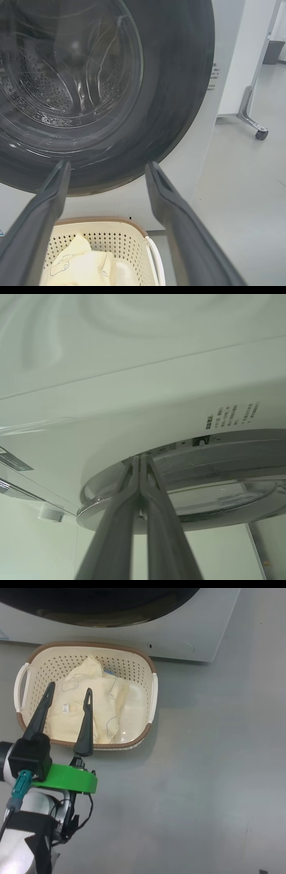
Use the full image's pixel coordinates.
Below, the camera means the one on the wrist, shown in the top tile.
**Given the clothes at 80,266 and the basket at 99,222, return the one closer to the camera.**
the clothes

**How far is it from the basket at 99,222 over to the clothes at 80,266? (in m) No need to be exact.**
approx. 0.10 m

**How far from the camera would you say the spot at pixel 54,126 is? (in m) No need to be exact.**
approx. 0.39 m

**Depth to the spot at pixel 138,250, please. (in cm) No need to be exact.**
approx. 45 cm

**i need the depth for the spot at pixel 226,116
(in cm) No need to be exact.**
approx. 122 cm

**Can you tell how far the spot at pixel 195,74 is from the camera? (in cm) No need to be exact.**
approx. 30 cm

